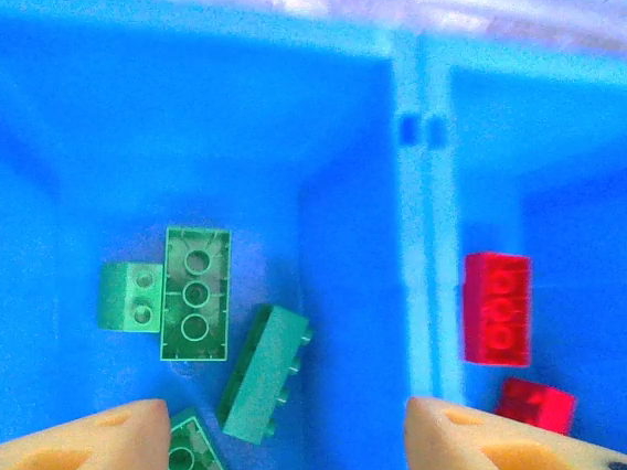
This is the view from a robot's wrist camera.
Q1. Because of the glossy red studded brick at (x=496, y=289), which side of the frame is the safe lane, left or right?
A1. left

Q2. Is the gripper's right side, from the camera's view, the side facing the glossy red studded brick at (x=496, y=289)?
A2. yes

